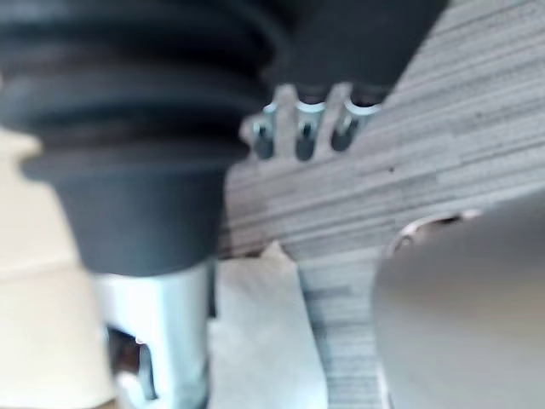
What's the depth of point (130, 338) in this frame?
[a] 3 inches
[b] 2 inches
[a] 3 inches
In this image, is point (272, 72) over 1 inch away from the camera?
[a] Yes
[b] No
[a] Yes
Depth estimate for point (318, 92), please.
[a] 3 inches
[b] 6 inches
[a] 3 inches
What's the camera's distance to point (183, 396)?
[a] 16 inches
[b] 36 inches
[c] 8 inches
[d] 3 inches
[d] 3 inches
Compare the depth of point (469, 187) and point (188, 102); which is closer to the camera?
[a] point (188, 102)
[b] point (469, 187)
[a] point (188, 102)
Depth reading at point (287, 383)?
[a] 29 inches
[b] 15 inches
[b] 15 inches
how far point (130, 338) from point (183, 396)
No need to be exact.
1 inch
